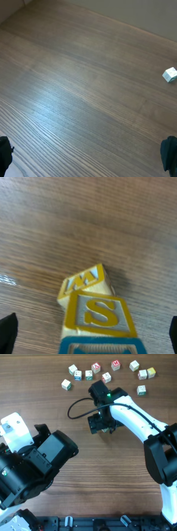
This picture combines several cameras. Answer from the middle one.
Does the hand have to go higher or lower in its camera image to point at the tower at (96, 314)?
up

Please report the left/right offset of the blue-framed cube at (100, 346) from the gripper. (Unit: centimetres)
right: 0.3

